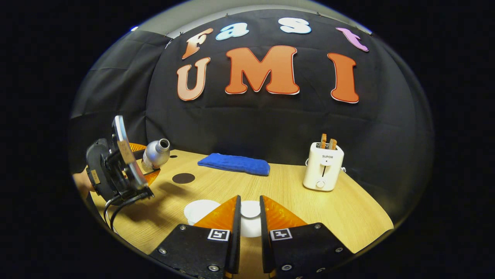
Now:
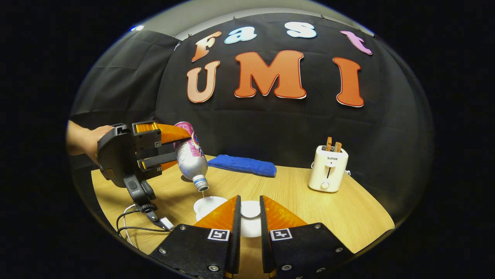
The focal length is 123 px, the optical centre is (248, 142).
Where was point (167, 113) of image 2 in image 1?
[157, 112]
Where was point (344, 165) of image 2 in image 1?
[339, 163]
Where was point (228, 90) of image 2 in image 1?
[218, 86]
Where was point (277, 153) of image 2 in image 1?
[270, 151]
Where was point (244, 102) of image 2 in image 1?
[236, 99]
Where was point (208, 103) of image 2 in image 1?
[198, 101]
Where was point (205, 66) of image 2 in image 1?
[196, 63]
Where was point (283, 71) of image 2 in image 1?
[275, 67]
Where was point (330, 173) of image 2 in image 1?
[326, 172]
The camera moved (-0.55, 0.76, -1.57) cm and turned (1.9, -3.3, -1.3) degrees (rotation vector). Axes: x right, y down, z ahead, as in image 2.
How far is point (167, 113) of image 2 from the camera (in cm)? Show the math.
Match in image 1: (157, 112)
Lens distortion: too large to triangulate
Estimated depth ≈ 83.1 cm
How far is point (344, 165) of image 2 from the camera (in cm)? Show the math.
Match in image 1: (339, 163)
Lens distortion: too large to triangulate
Estimated depth ≈ 28.7 cm
